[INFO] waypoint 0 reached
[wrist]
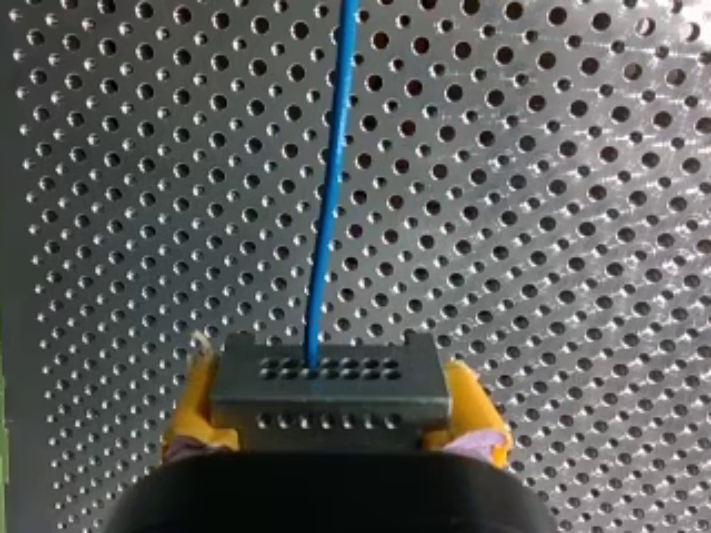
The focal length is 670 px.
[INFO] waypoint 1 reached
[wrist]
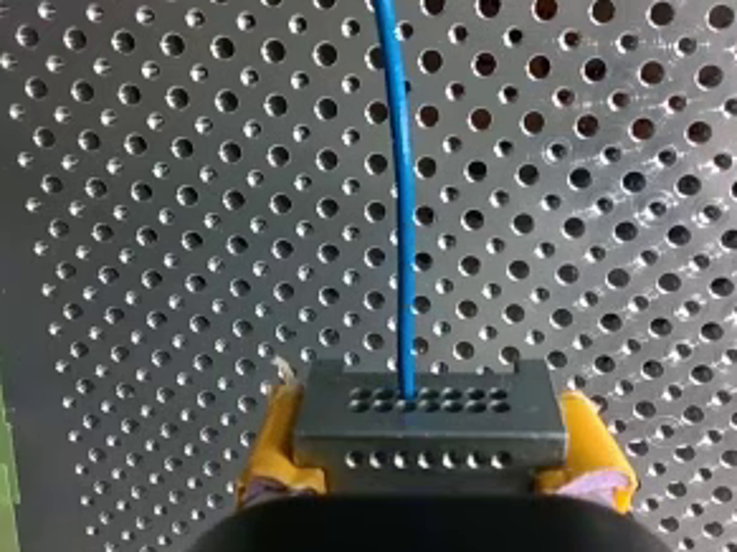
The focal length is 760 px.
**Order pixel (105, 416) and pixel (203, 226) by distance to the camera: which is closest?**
The nearer one is pixel (203, 226).

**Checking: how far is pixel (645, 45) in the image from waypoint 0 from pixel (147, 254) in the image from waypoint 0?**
About 28.4 centimeters, straight-line.

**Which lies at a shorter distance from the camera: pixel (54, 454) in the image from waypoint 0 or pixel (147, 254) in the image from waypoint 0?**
Should be pixel (147, 254) in the image from waypoint 0.

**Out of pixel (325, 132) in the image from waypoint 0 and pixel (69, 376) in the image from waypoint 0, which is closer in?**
Pixel (325, 132) in the image from waypoint 0 is closest.

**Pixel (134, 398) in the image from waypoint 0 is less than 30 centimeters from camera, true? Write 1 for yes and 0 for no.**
0

